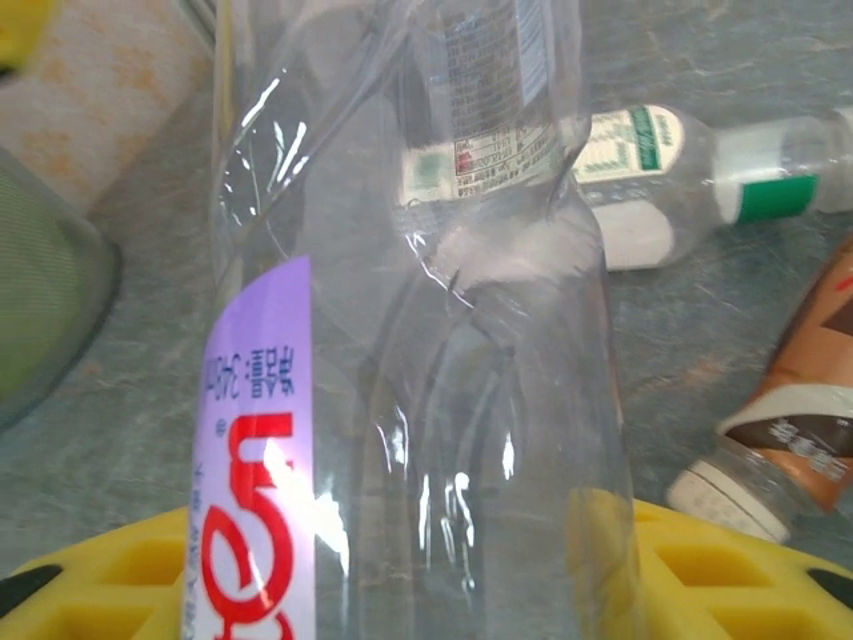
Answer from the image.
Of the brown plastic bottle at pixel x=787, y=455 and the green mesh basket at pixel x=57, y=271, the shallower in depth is the brown plastic bottle.
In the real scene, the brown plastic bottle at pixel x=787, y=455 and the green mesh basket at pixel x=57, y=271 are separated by 0.426 metres, point to point.
